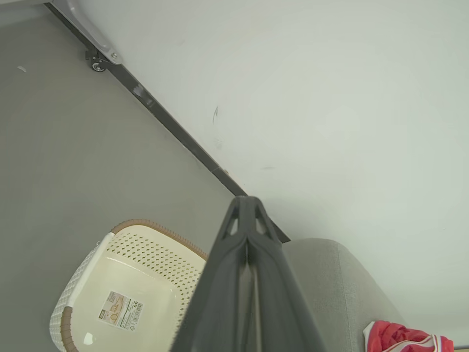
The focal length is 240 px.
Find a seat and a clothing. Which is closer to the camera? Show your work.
Seat: at (329, 278), depth ≈ 64.2 cm
Clothing: at (401, 339), depth ≈ 54.0 cm
Compare the depths: 54.0 < 64.2
Closer to the camera: clothing
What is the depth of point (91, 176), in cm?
55.5
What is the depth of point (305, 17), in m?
0.58
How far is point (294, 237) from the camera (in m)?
1.12
